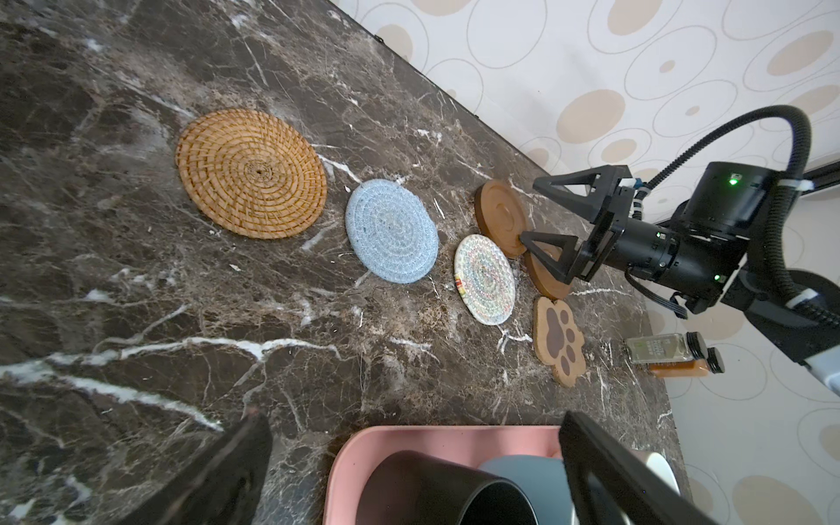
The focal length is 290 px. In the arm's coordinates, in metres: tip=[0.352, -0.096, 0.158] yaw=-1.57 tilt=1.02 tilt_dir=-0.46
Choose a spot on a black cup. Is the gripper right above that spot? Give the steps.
Black cup: pixel (421, 489)
Going straight down, the gripper lands at: (287, 414)
Gap right in the image ≈ 0.070 m
Gap up in the image ≈ -0.040 m
Image right, in the arm's axes = (cos(yaw), sin(yaw)) = (cos(-1.57), sin(-1.57)) = (0.001, -1.000)
Image up, in the arm's axes = (-sin(yaw), cos(yaw)) = (1.000, 0.001)
Move = gap right × image right + gap up × image up = 0.070 × (0.001, -1.000) + (-0.040) × (1.000, 0.001) = (-0.040, -0.070) m
New position = tip + move = (0.352, -0.096) + (-0.040, -0.070) = (0.312, -0.166) m
Distance to move = √((-0.040)² + (-0.070)²) = 0.081 m
Lined up (within 0.02 m)? 0.081 ≥ 0.02, so no
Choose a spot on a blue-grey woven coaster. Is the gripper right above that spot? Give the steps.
Blue-grey woven coaster: pixel (392, 232)
Going straight down, the gripper lands at: (287, 414)
Gap right in the image ≈ 0.074 m
Gap up in the image ≈ 0.151 m
Image right, in the arm's axes = (cos(yaw), sin(yaw)) = (cos(-1.57), sin(-1.57)) = (0.001, -1.000)
Image up, in the arm's axes = (-sin(yaw), cos(yaw)) = (1.000, 0.001)
Move = gap right × image right + gap up × image up = 0.074 × (0.001, -1.000) + 0.151 × (1.000, 0.001) = (0.151, -0.074) m
New position = tip + move = (0.352, -0.096) + (0.151, -0.074) = (0.503, -0.170) m
Distance to move = √(0.151² + (-0.074)²) = 0.168 m
Lined up (within 0.02 m)? 0.168 ≥ 0.02, so no
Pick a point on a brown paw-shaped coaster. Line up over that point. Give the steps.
Brown paw-shaped coaster: pixel (558, 337)
Going straight down, the gripper lands at: (287, 414)
Gap right in the image ≈ 0.356 m
Gap up in the image ≈ 0.081 m
Image right, in the arm's axes = (cos(yaw), sin(yaw)) = (cos(-1.57), sin(-1.57)) = (0.001, -1.000)
Image up, in the arm's axes = (-sin(yaw), cos(yaw)) = (1.000, 0.001)
Move = gap right × image right + gap up × image up = 0.356 × (0.001, -1.000) + 0.081 × (1.000, 0.001) = (0.081, -0.356) m
New position = tip + move = (0.352, -0.096) + (0.081, -0.356) = (0.433, -0.452) m
Distance to move = √(0.081² + (-0.356)²) = 0.365 m
Already lined up (within 0.02 m)? 0.365 ≥ 0.02, so no
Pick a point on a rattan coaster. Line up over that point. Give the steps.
Rattan coaster: pixel (249, 166)
Going straight down, the gripper lands at: (287, 414)
Gap right in the image ≈ -0.057 m
Gap up in the image ≈ 0.167 m
Image right, in the arm's axes = (cos(yaw), sin(yaw)) = (cos(-1.57), sin(-1.57)) = (0.001, -1.000)
Image up, in the arm's axes = (-sin(yaw), cos(yaw)) = (1.000, 0.001)
Move = gap right × image right + gap up × image up = -0.057 × (0.001, -1.000) + 0.167 × (1.000, 0.001) = (0.167, 0.057) m
New position = tip + move = (0.352, -0.096) + (0.167, 0.057) = (0.519, -0.039) m
Distance to move = √(0.167² + 0.057²) = 0.176 m
Already lined up (within 0.02 m)? 0.176 ≥ 0.02, so no
